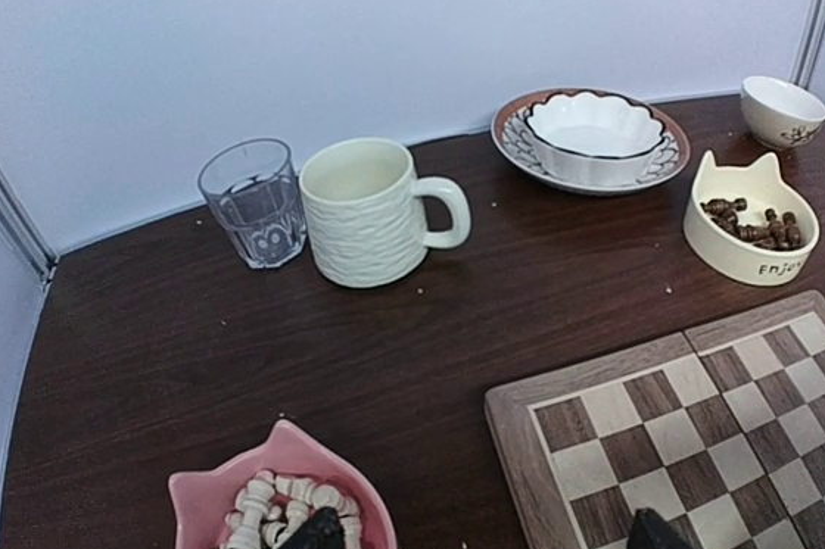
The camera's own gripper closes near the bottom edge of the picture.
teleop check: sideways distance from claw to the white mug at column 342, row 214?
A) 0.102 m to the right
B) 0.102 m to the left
B) 0.102 m to the left
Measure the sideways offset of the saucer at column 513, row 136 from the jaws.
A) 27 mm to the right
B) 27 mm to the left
A) 27 mm to the right
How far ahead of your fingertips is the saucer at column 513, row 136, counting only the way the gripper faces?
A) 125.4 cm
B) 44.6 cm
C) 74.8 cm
B) 44.6 cm
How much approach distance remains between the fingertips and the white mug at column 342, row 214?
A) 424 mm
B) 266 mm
B) 266 mm
